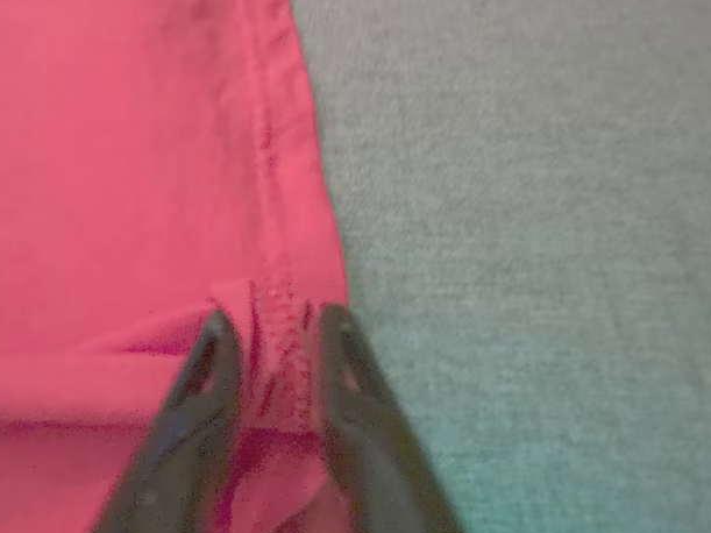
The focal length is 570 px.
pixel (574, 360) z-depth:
0.13 meters
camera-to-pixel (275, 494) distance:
0.10 meters
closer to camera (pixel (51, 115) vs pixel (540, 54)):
pixel (51, 115)
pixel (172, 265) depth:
0.12 meters
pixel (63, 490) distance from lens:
0.10 meters
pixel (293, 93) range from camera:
0.16 meters
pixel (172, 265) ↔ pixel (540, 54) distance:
0.12 meters
